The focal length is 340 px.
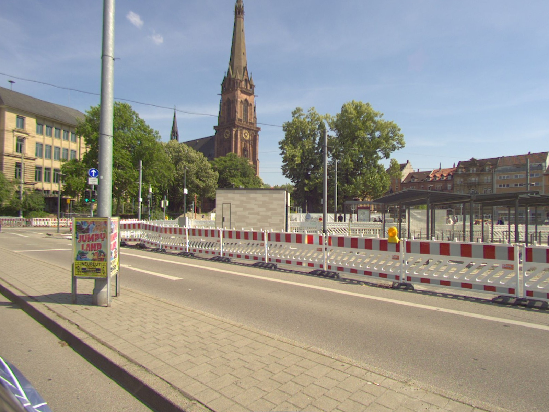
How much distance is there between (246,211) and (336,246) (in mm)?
9572

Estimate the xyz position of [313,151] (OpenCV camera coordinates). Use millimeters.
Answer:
(6669, -9039, 58003)

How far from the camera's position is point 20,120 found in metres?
62.7

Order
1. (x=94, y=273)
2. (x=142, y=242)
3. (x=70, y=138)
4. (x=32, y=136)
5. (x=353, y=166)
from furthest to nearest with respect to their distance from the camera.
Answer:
(x=70, y=138) > (x=32, y=136) > (x=353, y=166) > (x=142, y=242) > (x=94, y=273)

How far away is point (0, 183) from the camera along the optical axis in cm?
5347

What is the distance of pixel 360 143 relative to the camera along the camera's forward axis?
57791mm

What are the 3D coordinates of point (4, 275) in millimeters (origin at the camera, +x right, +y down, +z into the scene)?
(-5905, 1487, 7676)

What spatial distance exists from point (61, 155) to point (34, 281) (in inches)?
2939

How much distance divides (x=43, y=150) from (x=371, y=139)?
61.5 m

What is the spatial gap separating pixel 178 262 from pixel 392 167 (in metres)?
53.5

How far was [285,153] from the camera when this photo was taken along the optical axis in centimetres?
5609

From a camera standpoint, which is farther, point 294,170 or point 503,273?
point 294,170

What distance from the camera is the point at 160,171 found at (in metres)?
60.9

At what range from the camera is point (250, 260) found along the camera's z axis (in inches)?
432

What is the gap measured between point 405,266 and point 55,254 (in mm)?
12860

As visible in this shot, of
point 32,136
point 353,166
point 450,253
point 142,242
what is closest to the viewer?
point 450,253

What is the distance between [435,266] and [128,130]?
61.8 m

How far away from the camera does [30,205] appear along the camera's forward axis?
5140cm

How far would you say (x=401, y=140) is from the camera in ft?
181

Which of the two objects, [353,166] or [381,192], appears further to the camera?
[381,192]

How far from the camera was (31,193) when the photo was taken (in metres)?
53.8

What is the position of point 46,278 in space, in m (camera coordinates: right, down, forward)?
(-4.65, 1.45, 7.13)
